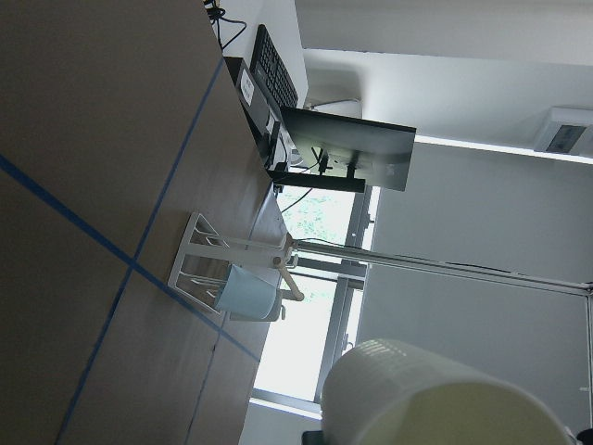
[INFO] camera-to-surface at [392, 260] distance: 135.9cm
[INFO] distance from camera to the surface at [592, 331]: 119.0cm
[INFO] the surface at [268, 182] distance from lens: 109.7cm
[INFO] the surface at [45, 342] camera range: 45.6cm
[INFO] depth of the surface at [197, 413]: 88.4cm
